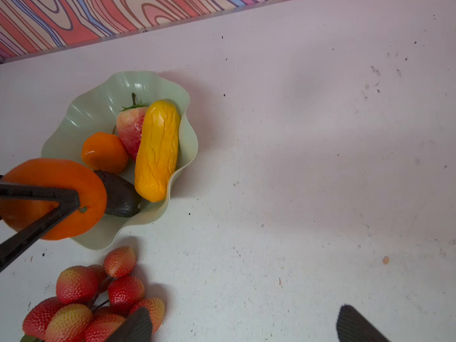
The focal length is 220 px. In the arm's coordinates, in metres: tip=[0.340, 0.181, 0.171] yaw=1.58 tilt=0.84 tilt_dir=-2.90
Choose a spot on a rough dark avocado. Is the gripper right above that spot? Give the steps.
Rough dark avocado: pixel (124, 200)
Where the gripper would land: (277, 292)
Error right in the image ~ -0.184 m
Error up in the image ~ 0.104 m
Image right, in the arm's axes = (cos(yaw), sin(yaw)) = (cos(1.58), sin(1.58)) = (-0.009, 1.000)
Image up, in the arm's axes = (-sin(yaw), cos(yaw)) = (-1.000, -0.009)
Move = error right * image right + error up * image up = -0.184 * (-0.009, 1.000) + 0.104 * (-1.000, -0.009) = (-0.102, -0.185) m
New position = tip + move = (0.340, 0.181) + (-0.102, -0.185) = (0.238, -0.004) m
Distance to move = sqrt((-0.102)**2 + (-0.185)**2) = 0.211 m
Lined up (within 0.02 m)? 0.211 >= 0.02, so no
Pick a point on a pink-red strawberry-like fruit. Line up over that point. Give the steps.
Pink-red strawberry-like fruit: pixel (127, 289)
Where the gripper would land: (277, 292)
Error right in the image ~ -0.169 m
Error up in the image ~ 0.004 m
Image right, in the arm's axes = (cos(yaw), sin(yaw)) = (cos(1.58), sin(1.58)) = (-0.009, 1.000)
Image up, in the arm's axes = (-sin(yaw), cos(yaw)) = (-1.000, -0.009)
Move = error right * image right + error up * image up = -0.169 * (-0.009, 1.000) + 0.004 * (-1.000, -0.009) = (-0.002, -0.169) m
New position = tip + move = (0.340, 0.181) + (-0.002, -0.169) = (0.338, 0.012) m
Distance to move = sqrt((-0.002)**2 + (-0.169)**2) = 0.169 m
Already lined up (within 0.02 m)? 0.169 >= 0.02, so no
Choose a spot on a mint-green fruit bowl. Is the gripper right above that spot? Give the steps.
Mint-green fruit bowl: pixel (94, 108)
Where the gripper would land: (277, 292)
Error right in the image ~ -0.255 m
Error up in the image ~ 0.242 m
Image right, in the arm's axes = (cos(yaw), sin(yaw)) = (cos(1.58), sin(1.58)) = (-0.009, 1.000)
Image up, in the arm's axes = (-sin(yaw), cos(yaw)) = (-1.000, -0.009)
Move = error right * image right + error up * image up = -0.255 * (-0.009, 1.000) + 0.242 * (-1.000, -0.009) = (-0.240, -0.257) m
New position = tip + move = (0.340, 0.181) + (-0.240, -0.257) = (0.100, -0.076) m
Distance to move = sqrt((-0.240)**2 + (-0.257)**2) = 0.352 m
Lined up (within 0.02 m)? 0.352 >= 0.02, so no
